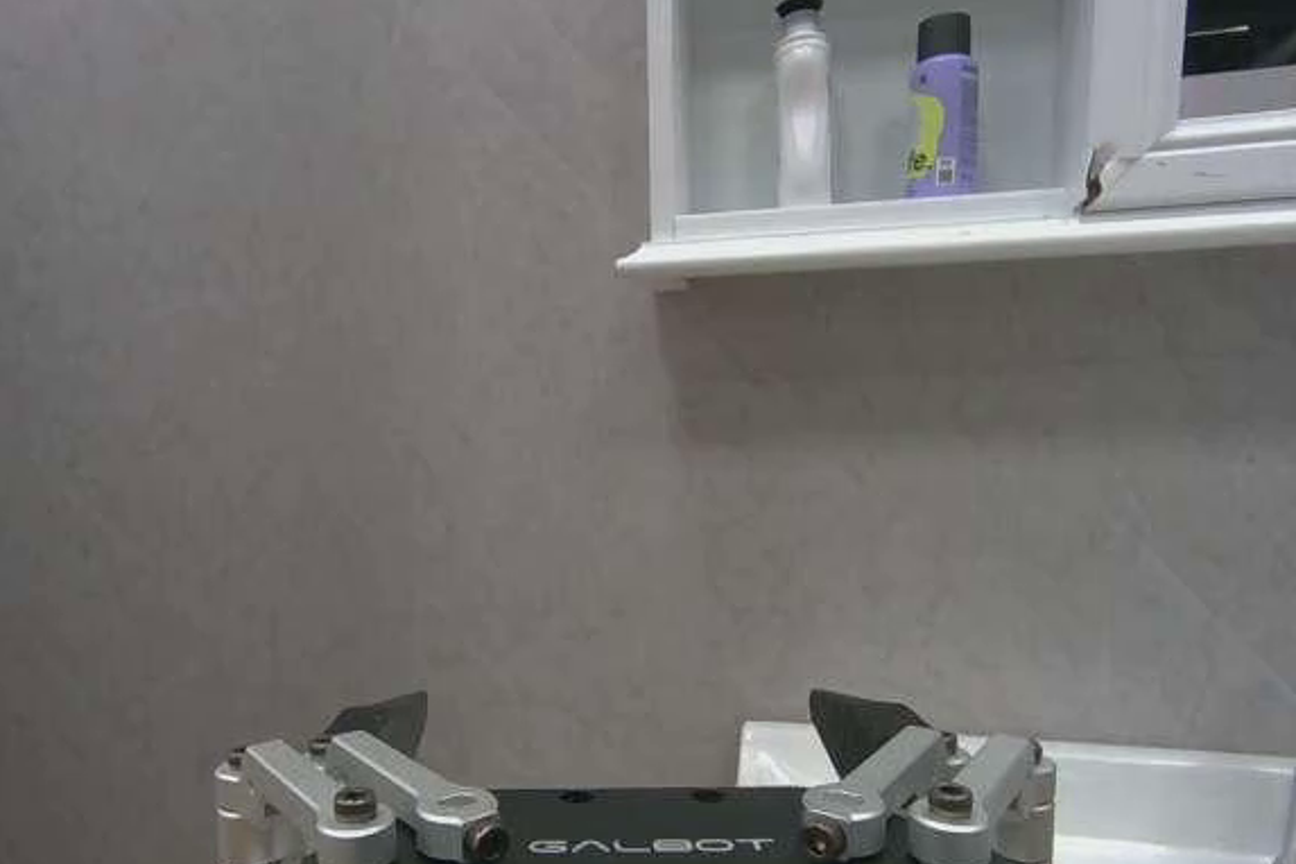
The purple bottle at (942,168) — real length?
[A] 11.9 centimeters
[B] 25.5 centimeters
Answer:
A
